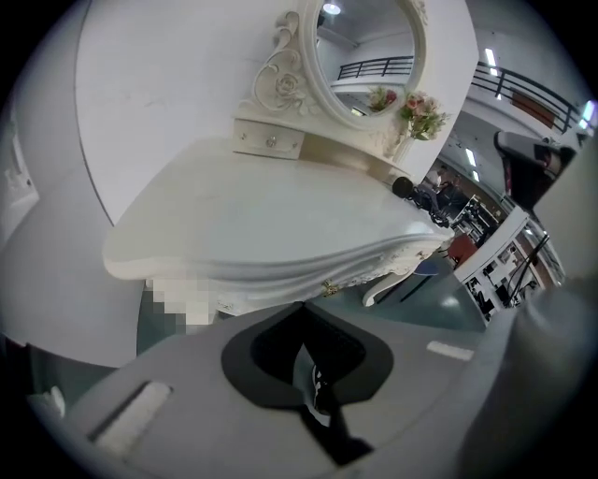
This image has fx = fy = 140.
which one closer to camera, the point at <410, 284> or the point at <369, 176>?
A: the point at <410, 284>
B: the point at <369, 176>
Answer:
B
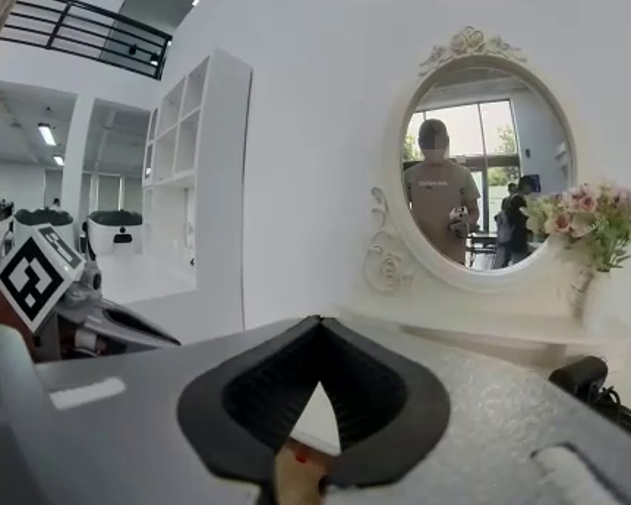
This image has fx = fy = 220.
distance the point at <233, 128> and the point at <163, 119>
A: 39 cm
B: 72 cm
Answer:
B
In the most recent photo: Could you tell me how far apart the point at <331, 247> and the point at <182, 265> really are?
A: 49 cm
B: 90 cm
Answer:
B
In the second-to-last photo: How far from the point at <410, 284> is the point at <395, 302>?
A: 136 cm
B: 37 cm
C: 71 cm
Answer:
B
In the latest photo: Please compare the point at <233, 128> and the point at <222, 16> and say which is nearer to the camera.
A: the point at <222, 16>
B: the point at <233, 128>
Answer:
B
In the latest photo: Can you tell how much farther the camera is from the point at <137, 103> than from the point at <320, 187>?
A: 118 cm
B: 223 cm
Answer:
A
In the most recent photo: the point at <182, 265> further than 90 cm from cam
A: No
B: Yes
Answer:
B
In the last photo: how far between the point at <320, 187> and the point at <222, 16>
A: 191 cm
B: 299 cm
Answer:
A
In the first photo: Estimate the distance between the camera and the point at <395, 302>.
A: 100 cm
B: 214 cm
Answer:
A
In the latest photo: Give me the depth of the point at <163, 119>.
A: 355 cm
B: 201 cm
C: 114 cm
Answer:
C
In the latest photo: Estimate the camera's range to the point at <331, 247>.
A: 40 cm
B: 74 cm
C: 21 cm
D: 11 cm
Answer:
B
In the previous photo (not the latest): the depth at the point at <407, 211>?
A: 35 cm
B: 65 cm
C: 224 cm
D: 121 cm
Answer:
A
